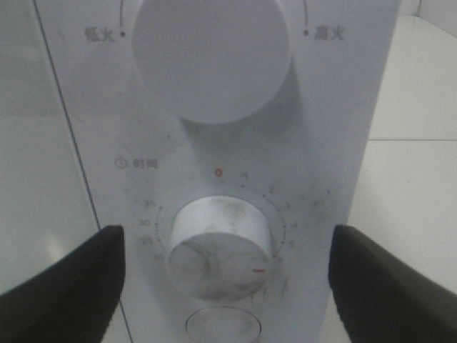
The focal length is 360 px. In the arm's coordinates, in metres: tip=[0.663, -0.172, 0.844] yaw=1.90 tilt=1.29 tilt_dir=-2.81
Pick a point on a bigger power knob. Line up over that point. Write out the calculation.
Bigger power knob: pixel (211, 56)
Spot straight below the gripper: (228, 250)
Gap right in the picture ≈ -0.005 m
Gap up in the picture ≈ 0.002 m
Picture right, in the arm's axes = (cos(yaw), sin(yaw)) = (cos(1.90), sin(1.90)) = (-0.323, 0.946)
Picture up, in the arm's axes = (-sin(yaw), cos(yaw)) = (-0.946, -0.323)
Move = gap right * picture right + gap up * picture up = -0.005 * (-0.323, 0.946) + 0.002 * (-0.946, -0.323) = (0.000, -0.005) m
Goal = tip + move = (0.663, -0.172) + (0.000, -0.005) = (0.663, -0.177) m
Distance to move = sqrt(0.000^2 + (-0.005)^2) = 0.005 m
Lined up before the move (within 0.02 m)? 0.005 < 0.02, so yes
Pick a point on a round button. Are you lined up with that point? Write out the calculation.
Round button: pixel (223, 326)
Spot straight below the gripper: (228, 250)
Gap right in the picture ≈ -0.001 m
Gap up in the picture ≈ 0.010 m, after correcting for the viewing angle (in raw pixels, the point is below the landing spot)
Picture right, in the arm's axes = (cos(yaw), sin(yaw)) = (cos(1.90), sin(1.90)) = (-0.323, 0.946)
Picture up, in the arm's axes = (-sin(yaw), cos(yaw)) = (-0.946, -0.323)
Move = gap right * picture right + gap up * picture up = -0.001 * (-0.323, 0.946) + 0.010 * (-0.946, -0.323) = (-0.009, -0.004) m
Goal = tip + move = (0.663, -0.172) + (-0.009, -0.004) = (0.654, -0.176) m
Distance to move = sqrt((-0.009)^2 + (-0.004)^2) = 0.010 m
Lined up (within 0.02 m)? 0.010 < 0.02, so yes
